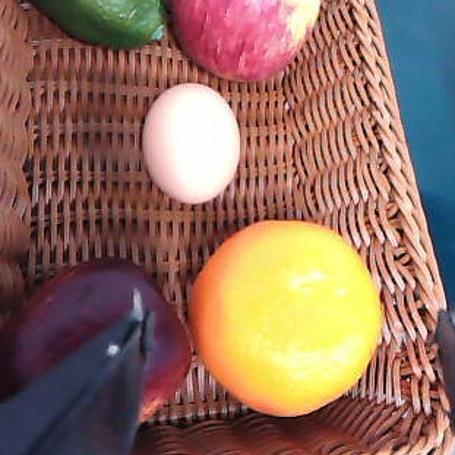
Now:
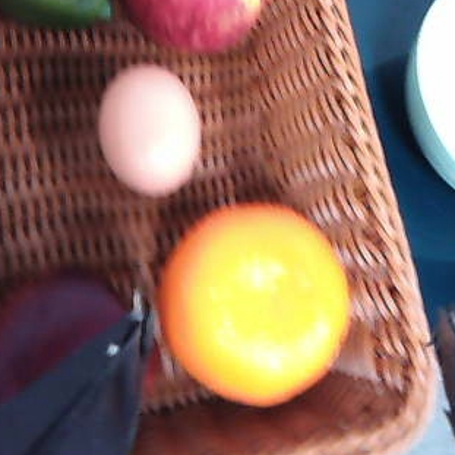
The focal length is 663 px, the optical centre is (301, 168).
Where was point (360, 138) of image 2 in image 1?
[395, 163]
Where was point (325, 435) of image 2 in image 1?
[349, 451]
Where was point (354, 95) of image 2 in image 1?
[390, 124]
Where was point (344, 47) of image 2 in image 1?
[382, 80]
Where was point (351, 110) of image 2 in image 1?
[387, 137]
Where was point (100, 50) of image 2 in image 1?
[145, 72]
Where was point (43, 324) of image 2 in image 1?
[82, 306]
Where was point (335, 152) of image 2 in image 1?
[369, 177]
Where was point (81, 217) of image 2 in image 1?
[115, 223]
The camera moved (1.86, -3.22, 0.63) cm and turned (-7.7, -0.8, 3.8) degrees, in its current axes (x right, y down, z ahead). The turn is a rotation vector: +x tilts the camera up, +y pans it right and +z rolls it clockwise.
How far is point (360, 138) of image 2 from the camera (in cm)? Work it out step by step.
Match in image 1: (395, 163)
Lens distortion: small
Without the rotation = (395, 163) rotated by (7.7, 0.8, -3.8) degrees = (402, 67)
Parallax in y = 67 - 138 = -71 px
Pixels from centre = 67 - 168 = -101 px
Depth = (focal length * move down - pixels from centre * move ahead) / parallax = (663 * (-3.22) - (-101) * 0.63) / (-71) = (-2134.86 - (-63.63)) / (-71) = -2071.23 / (-71) = 29.2 cm
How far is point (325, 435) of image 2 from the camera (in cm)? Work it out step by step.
Match in image 1: (349, 451)
Lens distortion: small
Without the rotation = (349, 451) rotated by (7.7, 0.8, -3.8) degrees = (371, 347)
Parallax in y = 347 - 435 = -88 px
Pixels from centre = 347 - 168 = 179 px
Depth = (focal length * move down - pixels from centre * move ahead) / parallax = (663 * (-3.22) - 179 * 0.63) / (-88) = (-2134.86 - 112.77) / (-88) = -2247.63 / (-88) = 25.5 cm
